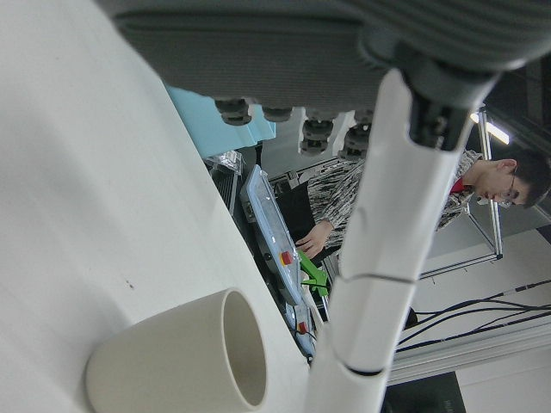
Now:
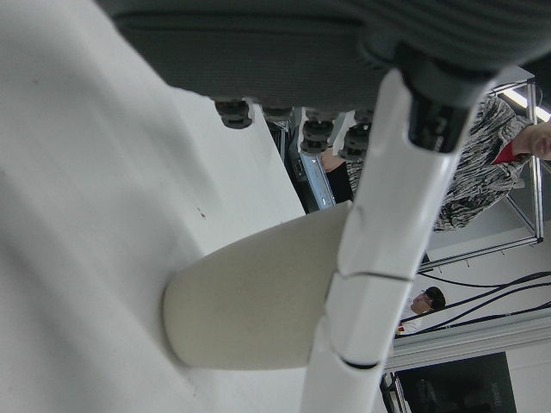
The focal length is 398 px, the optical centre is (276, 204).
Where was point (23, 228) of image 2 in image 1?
out of view
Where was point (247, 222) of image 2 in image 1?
[180, 280]
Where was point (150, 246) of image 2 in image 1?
[76, 325]
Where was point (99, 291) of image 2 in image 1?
[28, 372]
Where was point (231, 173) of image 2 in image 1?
[165, 239]
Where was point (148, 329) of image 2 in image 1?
[71, 396]
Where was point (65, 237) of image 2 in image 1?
out of view
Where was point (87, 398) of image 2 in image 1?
out of view
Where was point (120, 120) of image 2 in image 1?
[53, 224]
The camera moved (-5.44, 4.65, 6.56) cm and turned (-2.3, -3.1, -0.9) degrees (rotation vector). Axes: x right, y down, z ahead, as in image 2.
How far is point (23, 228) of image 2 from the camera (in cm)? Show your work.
Same point in image 1: out of view, so can't triangulate
Estimated depth ≈ 14.3 cm
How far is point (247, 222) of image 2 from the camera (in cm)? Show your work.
Same point in image 1: (180, 280)
Lens distortion: small
Without the rotation = (180, 280) rotated by (2.3, 3.1, 0.9) degrees = (202, 261)
Parallax in x = 202 - 247 = -45 px
Pixels from centre = 202 - 276 = -74 px
Depth = (focal length × move right - pixels from centre × move ahead) / parallax = (398 × (-5.44) - (-74) × 6.56) / (-45) = (-2165.12 - (-485.44)) / (-45) = -1679.68 / (-45) = 37.3 cm
